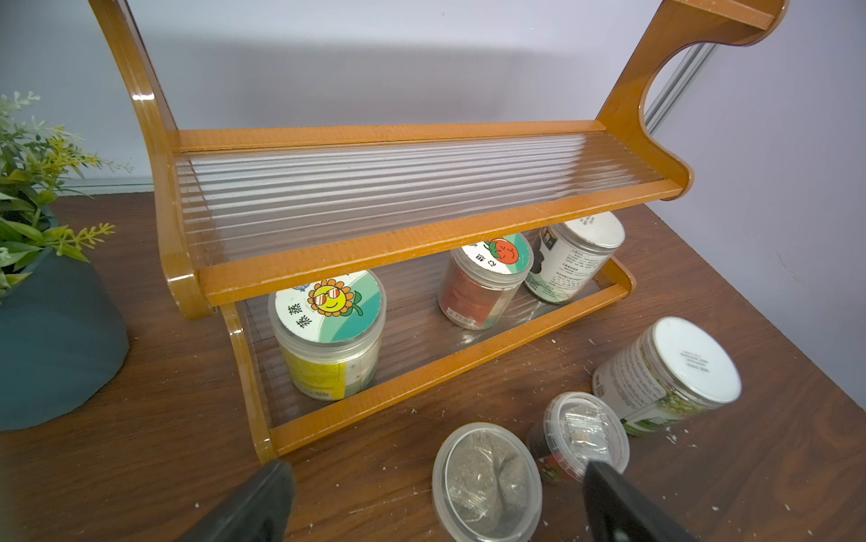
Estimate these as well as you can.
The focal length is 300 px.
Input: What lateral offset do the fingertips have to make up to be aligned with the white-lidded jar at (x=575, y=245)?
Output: Roughly 15.8 cm right for the white-lidded jar at (x=575, y=245).
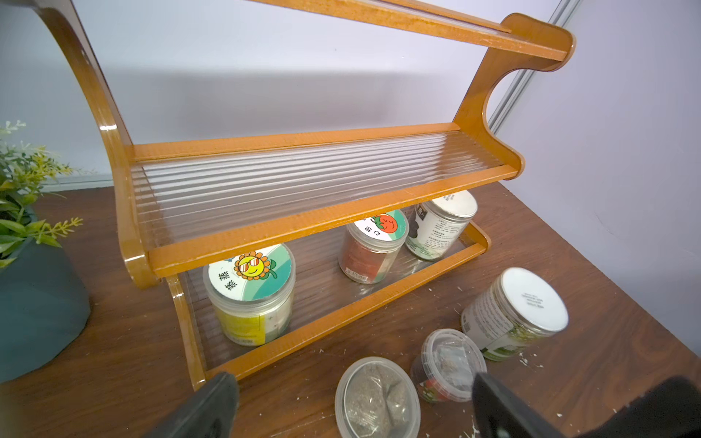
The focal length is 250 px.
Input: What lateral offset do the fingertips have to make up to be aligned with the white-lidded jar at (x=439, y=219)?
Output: Roughly 13.1 cm right for the white-lidded jar at (x=439, y=219).
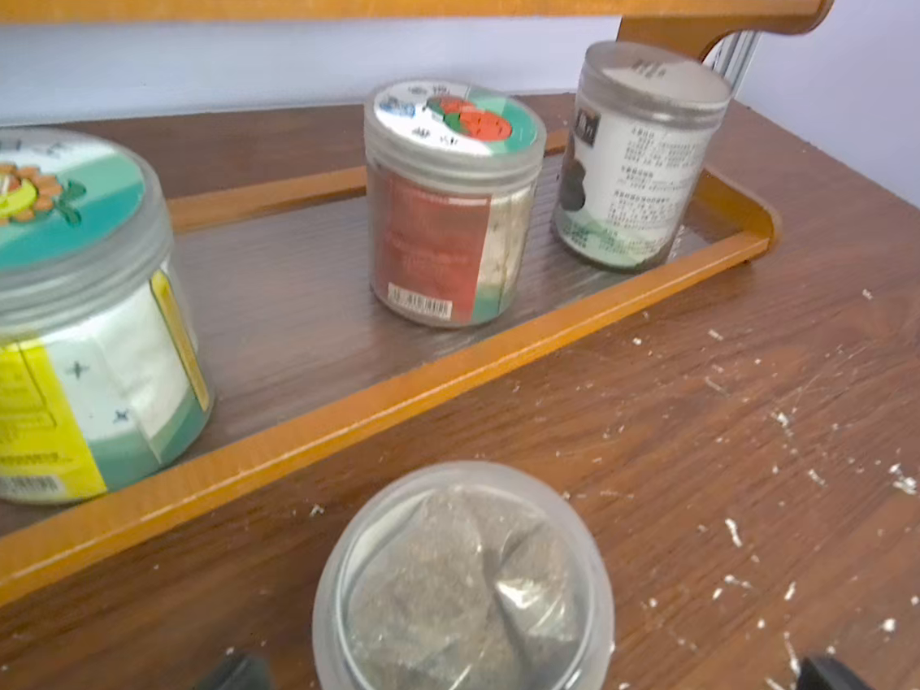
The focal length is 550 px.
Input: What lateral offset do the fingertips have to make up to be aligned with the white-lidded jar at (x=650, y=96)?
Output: Roughly 6.6 cm right for the white-lidded jar at (x=650, y=96).
